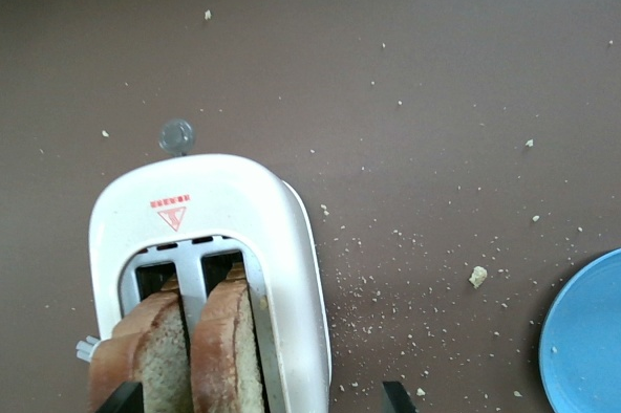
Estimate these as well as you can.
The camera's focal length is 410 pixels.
<question>what is distance of the blue plate @ [580, 343] to the camera</question>
<answer>14.4 inches</answer>
<question>In the left-right direction, how far is the blue plate @ [580, 343] from the fingers?</question>
<answer>Right: 10.8 inches</answer>
